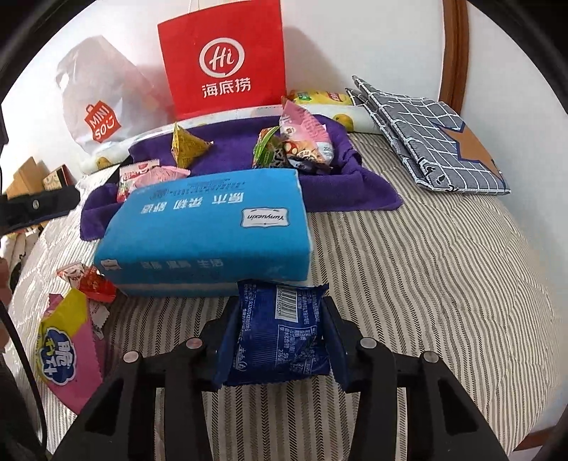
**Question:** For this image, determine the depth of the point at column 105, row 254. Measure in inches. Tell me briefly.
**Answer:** Roughly 4.6 inches from the viewpoint.

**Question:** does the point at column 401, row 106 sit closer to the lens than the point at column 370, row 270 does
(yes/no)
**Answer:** no

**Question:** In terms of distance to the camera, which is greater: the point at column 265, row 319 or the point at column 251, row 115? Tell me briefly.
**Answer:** The point at column 251, row 115, by depth.

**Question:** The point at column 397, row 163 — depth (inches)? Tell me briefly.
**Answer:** 11.1 inches.

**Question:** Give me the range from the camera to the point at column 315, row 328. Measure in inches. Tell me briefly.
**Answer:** Estimated at 4.0 inches.

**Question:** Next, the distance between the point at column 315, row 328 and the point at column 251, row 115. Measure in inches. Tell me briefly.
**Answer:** Close to 13.6 inches.

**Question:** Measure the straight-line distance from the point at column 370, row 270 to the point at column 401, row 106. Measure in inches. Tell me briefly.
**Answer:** Looks like 15.4 inches.

